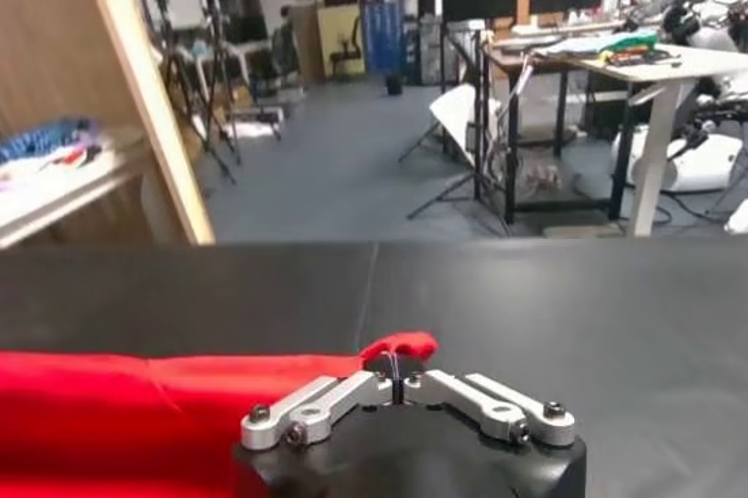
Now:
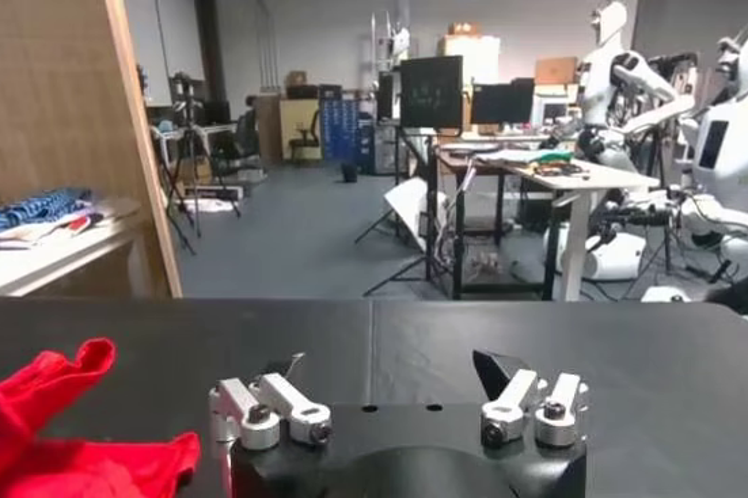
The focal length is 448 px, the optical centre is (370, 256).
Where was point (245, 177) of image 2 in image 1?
[284, 97]
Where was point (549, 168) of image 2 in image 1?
[626, 57]
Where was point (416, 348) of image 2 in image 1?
[429, 313]
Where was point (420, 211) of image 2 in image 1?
[468, 121]
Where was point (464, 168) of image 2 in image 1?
[519, 67]
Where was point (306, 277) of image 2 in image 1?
[347, 201]
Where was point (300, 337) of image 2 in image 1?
[279, 297]
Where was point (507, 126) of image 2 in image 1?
[572, 14]
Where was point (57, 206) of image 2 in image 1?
[48, 141]
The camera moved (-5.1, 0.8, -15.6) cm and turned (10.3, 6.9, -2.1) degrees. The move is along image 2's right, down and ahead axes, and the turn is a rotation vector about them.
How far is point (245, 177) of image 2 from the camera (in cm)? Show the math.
Same point in image 1: (284, 97)
Lens distortion: small
Without the rotation = (284, 97) rotated by (-10.3, -6.9, 2.1) degrees = (236, 176)
Shift in x = 236 - 245 = -9 px, too small to triangulate
Depth: about 620.8 cm
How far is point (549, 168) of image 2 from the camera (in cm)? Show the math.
Same point in image 1: (626, 57)
Lens distortion: small
Without the rotation = (626, 57) rotated by (-10.3, -6.9, 2.1) degrees = (552, 163)
Shift in y = 163 - 168 = -5 px, too small to triangulate
Depth: about 161.9 cm
